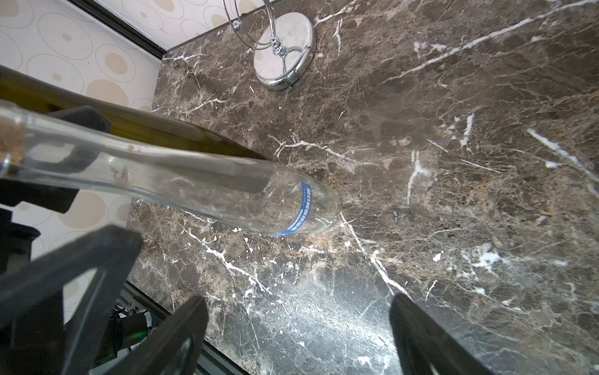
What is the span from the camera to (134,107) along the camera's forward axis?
0.73 meters

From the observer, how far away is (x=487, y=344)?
22.4 centimetres

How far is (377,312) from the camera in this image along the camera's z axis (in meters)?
0.28

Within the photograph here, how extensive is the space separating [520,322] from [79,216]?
985mm

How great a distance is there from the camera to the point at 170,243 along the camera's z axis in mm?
544

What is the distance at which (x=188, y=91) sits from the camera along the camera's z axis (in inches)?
24.02

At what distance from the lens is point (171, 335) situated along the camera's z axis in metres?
0.07

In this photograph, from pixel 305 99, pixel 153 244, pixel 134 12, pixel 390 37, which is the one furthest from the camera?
pixel 134 12

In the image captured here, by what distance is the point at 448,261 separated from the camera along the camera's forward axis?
251 millimetres

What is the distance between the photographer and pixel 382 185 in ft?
0.99

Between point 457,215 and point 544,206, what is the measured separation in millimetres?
75

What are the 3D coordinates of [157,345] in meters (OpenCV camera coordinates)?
(-0.044, 0.046, 0.065)

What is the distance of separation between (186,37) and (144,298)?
0.74m

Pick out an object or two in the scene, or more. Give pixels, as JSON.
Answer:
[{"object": "clear bottle", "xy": [195, 182]}, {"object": "label", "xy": [303, 207]}]

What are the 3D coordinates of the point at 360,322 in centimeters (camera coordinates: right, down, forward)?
(8.6, 17.6, 29.0)

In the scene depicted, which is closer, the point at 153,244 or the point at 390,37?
the point at 390,37

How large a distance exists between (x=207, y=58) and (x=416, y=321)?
700 mm
